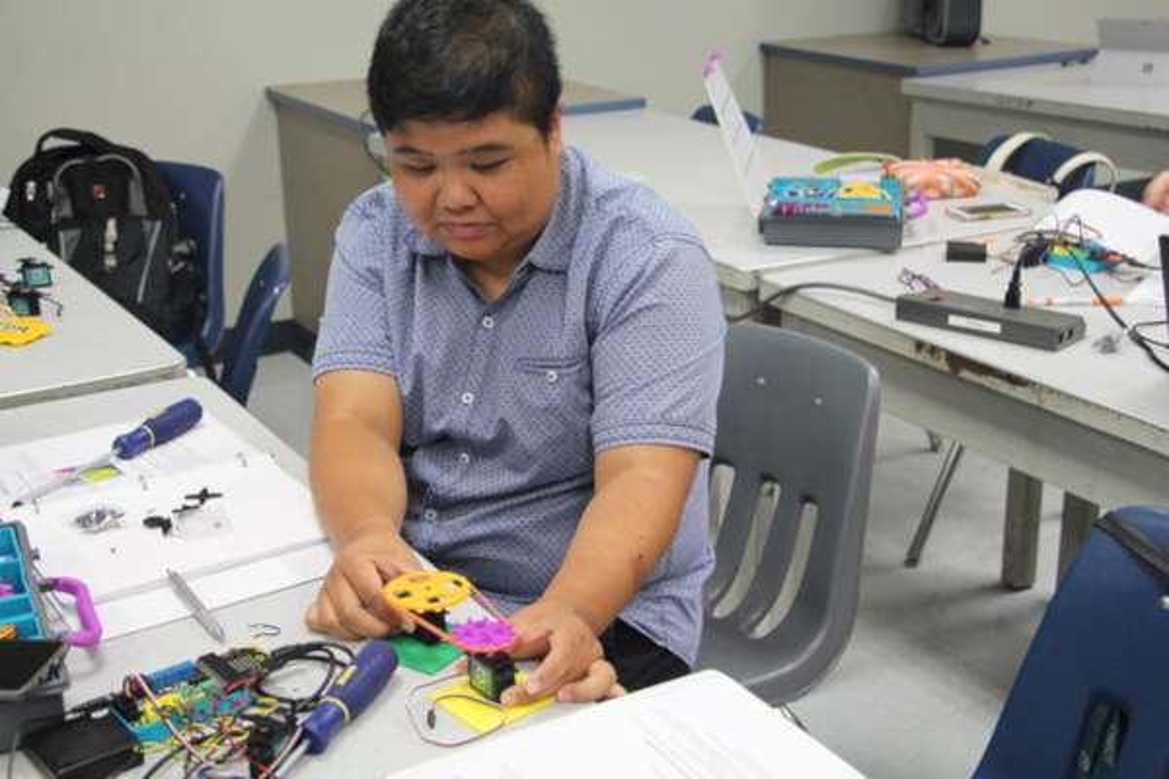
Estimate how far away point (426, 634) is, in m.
1.049
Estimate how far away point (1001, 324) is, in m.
1.831
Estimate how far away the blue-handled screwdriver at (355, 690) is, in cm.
95.5
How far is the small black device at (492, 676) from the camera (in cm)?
96.7
